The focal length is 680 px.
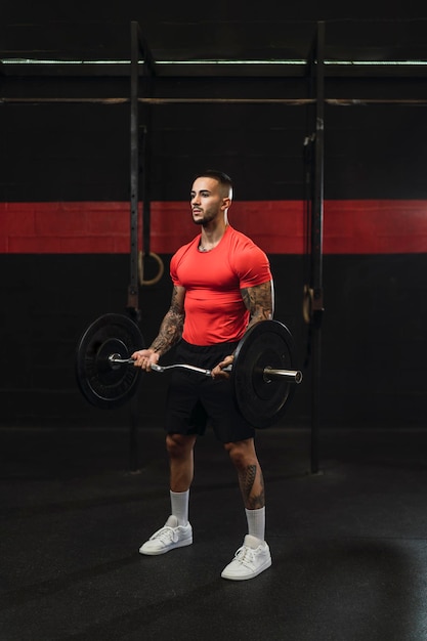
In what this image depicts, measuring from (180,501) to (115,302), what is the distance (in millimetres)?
2092

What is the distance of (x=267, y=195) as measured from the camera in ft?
14.4

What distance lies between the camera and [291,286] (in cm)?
445

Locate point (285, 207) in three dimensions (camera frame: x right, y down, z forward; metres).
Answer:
(0.46, -0.72, 4.38)

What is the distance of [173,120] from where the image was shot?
438 cm

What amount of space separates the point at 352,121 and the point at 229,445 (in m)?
2.74

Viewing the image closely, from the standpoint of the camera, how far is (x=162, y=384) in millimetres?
4469

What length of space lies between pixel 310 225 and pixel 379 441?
1.40m

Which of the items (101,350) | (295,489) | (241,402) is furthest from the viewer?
(295,489)

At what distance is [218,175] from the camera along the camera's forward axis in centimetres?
243

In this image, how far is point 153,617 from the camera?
2055 mm

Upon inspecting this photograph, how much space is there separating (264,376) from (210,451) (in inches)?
75.2

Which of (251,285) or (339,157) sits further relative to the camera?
(339,157)

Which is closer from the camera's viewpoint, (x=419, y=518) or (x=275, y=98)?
(x=419, y=518)

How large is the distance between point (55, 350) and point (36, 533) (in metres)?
1.89

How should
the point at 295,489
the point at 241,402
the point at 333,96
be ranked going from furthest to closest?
the point at 333,96 → the point at 295,489 → the point at 241,402

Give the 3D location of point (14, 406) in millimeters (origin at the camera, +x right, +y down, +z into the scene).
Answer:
(-1303, 561, 4484)

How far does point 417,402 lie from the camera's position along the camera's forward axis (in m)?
4.45

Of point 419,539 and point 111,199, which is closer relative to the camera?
point 419,539

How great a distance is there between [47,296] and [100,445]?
106cm

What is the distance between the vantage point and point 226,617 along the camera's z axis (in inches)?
81.0

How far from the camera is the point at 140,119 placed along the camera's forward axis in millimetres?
4340

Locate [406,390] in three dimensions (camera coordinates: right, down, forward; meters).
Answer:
(1.25, 0.46, 4.45)
